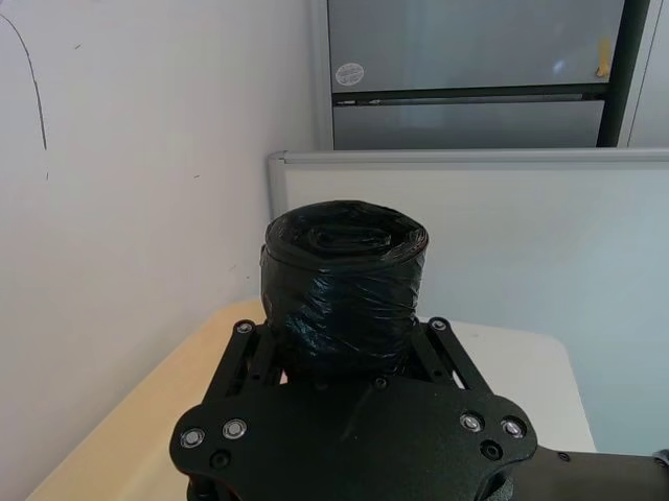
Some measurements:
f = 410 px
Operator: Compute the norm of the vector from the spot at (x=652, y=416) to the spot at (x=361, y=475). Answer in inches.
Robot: roughly 38.6 in
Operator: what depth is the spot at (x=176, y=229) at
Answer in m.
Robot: roughly 0.543 m
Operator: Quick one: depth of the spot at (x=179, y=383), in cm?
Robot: roughly 50.0 cm
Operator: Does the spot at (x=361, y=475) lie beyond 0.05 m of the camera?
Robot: yes
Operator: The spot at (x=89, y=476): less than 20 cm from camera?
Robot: no
